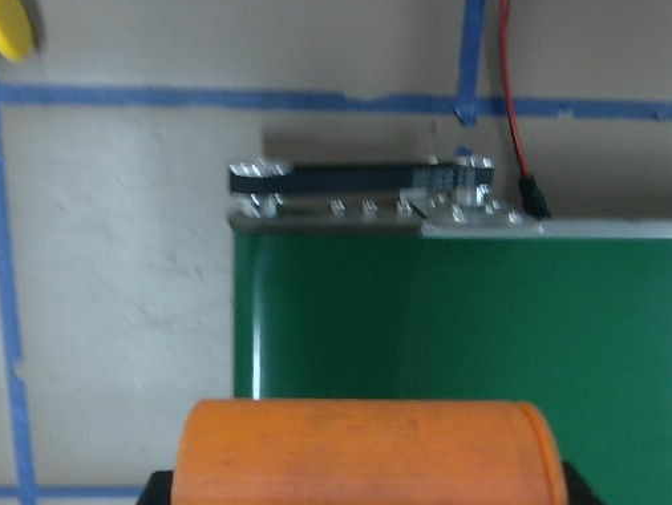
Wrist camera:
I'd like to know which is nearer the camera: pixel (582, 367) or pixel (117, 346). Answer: pixel (582, 367)
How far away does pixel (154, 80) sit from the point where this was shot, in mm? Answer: 282
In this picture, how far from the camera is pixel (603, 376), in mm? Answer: 273
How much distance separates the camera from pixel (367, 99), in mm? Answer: 291
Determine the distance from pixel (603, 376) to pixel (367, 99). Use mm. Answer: 163
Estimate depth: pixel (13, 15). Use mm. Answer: 266
